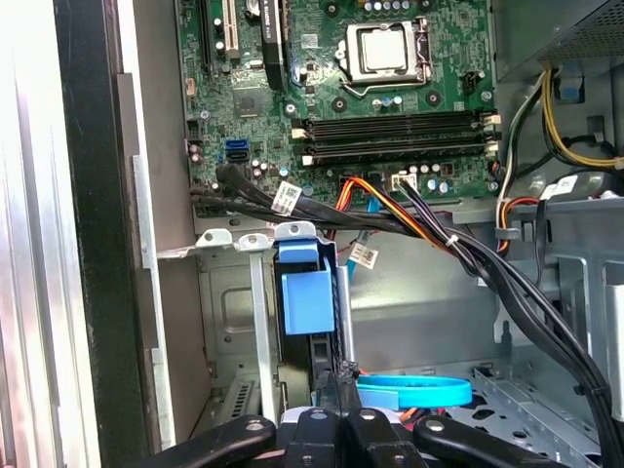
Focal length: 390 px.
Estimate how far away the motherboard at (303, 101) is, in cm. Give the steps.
True span ~ 24.4 cm
Edges: (185, 101), (492, 101)
Span in the image = 492 - 185 = 307 px
Depth = focal length * true span / span in the image = 390 * 24.4 / 307 = 31.0 cm
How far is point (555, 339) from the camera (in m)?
0.20
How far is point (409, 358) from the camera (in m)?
0.33
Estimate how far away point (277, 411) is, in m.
0.17
